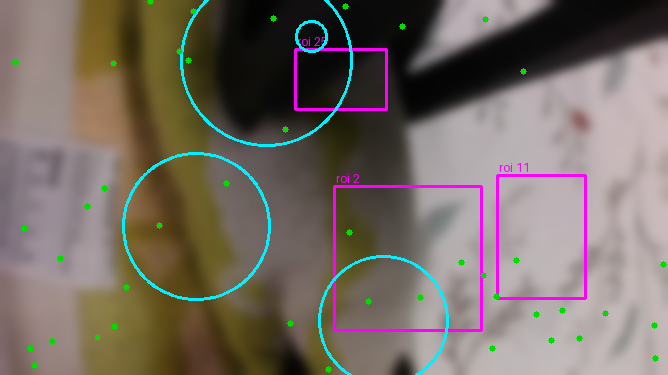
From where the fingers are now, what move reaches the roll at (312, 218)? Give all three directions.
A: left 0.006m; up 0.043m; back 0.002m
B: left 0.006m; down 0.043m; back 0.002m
A
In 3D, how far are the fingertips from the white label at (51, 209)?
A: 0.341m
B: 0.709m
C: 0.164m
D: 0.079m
D
